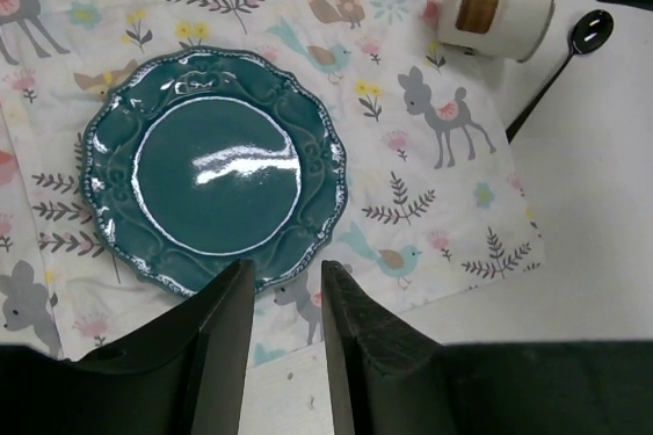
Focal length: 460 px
- Before I do anything, I need to know how wide the teal plate at <215, 159> is. Reply in plain English.
- Side to side, the width of the teal plate at <215, 159> is about 19.8 centimeters.
- If you measured from the camera, would the teal plate at <215, 159> or the black spoon at <592, 31> be closer? Reply in plain English.
- Between the teal plate at <215, 159> and the black spoon at <592, 31>, the lens is nearest to the teal plate.
